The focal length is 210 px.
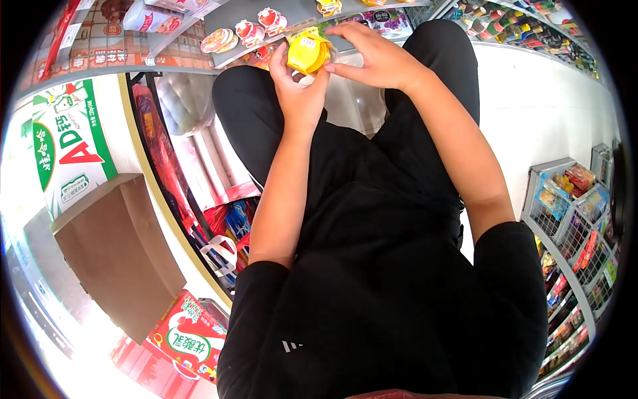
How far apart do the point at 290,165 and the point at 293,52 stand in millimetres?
187

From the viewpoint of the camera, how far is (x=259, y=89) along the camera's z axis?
1.102 ft

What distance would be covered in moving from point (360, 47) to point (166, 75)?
0.72 metres

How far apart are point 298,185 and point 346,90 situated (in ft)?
2.25

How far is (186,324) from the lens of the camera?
39.2 centimetres

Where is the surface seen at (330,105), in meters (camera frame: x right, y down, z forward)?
(0.063, -0.403, 0.854)

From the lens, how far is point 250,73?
338 mm

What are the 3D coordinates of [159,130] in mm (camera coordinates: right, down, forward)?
(-382, -158, 370)

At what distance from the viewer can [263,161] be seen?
366 mm

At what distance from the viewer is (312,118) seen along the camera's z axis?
1.010 feet

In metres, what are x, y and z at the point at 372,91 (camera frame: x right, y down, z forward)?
(0.246, -0.449, 0.780)

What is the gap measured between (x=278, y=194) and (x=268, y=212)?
1.46 inches

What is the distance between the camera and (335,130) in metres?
0.40

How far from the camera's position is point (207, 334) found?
447mm

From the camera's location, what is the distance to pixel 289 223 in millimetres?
340

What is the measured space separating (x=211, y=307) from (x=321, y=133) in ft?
1.88

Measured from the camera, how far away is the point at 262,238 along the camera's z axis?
343 millimetres
